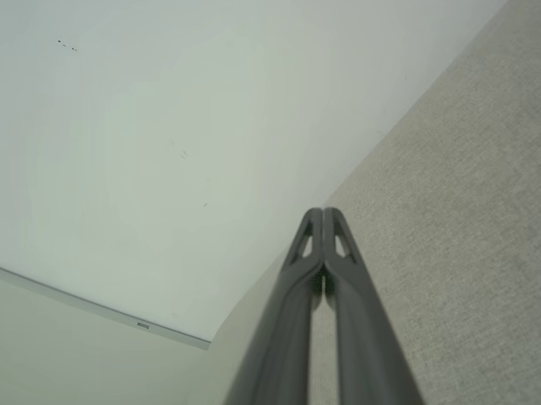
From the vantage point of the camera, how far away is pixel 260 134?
24.62 inches

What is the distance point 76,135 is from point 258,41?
1.464 ft

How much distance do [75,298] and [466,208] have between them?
1247 mm

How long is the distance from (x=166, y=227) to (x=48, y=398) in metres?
0.653

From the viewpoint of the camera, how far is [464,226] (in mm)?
194

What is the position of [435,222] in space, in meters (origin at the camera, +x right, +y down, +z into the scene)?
(0.127, 0.015, 0.222)

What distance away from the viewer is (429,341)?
18.1cm

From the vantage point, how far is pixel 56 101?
67.3 cm

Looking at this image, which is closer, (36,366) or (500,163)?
(500,163)

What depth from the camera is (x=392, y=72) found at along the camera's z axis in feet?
1.663

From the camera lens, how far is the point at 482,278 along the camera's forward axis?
0.544 ft

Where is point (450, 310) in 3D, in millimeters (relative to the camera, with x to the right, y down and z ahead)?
(111, 68, 176)

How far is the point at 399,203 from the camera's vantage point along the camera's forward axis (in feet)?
0.918

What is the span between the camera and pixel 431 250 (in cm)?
21.4

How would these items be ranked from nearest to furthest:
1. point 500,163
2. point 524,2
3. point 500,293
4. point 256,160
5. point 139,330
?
point 500,293, point 500,163, point 524,2, point 256,160, point 139,330

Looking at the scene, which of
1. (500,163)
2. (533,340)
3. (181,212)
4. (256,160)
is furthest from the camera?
(181,212)

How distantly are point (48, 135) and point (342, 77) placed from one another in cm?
63.2

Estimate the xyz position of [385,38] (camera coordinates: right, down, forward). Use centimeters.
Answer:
(18.7, -27.1, 47.9)

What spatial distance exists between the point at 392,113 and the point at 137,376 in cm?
111.4

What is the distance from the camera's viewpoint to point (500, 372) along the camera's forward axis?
136 millimetres

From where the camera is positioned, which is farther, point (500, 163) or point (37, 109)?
point (37, 109)

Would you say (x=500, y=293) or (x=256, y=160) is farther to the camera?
(x=256, y=160)

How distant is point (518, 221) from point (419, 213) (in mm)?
88
